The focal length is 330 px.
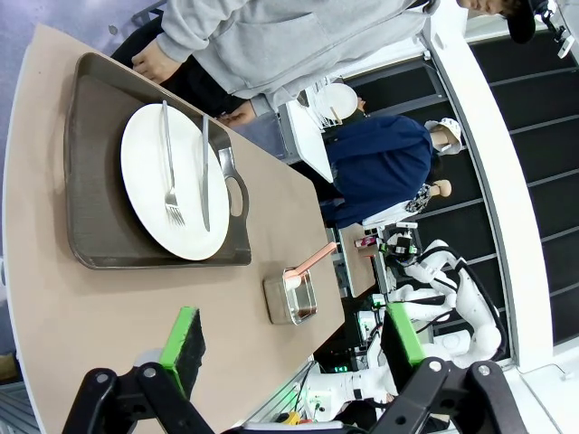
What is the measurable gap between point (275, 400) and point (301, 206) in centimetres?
63.9

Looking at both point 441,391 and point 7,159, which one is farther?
point 7,159

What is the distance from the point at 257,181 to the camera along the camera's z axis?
819 mm

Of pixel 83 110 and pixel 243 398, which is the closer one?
pixel 83 110

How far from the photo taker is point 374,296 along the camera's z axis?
261.6 centimetres

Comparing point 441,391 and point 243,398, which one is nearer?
point 441,391

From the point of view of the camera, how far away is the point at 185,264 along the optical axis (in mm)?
463

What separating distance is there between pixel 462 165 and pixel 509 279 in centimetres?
157.1

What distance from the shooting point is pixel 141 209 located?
397 millimetres

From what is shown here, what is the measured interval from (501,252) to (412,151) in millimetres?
2684

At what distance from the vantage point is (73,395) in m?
0.25

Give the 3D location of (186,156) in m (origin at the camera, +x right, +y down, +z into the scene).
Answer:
(-0.170, -0.108, 0.523)

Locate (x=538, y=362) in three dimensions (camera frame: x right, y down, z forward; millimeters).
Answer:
(3311, 1857, 3165)

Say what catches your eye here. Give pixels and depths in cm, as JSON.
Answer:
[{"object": "tray", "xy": [100, 227], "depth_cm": 34.5}, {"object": "table", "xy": [82, 316], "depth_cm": 29.4}, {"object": "plate", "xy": [146, 181], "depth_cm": 42.1}]

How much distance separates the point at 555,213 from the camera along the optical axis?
312.4 cm

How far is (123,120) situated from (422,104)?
13.947 feet

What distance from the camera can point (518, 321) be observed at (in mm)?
3323

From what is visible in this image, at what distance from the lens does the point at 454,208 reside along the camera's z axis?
149.68 inches
